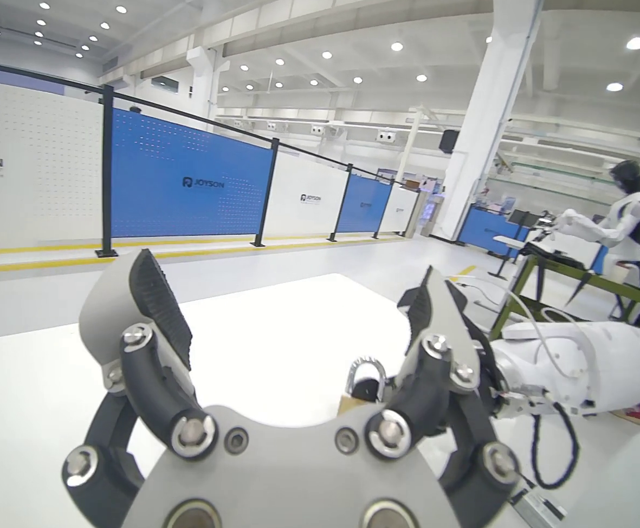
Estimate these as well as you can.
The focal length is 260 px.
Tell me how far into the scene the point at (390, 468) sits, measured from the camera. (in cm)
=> 7.0 cm or so.
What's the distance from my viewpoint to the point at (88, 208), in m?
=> The depth is 1.736 m.
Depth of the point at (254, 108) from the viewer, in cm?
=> 830.8 cm.
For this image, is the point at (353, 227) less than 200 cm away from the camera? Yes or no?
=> No
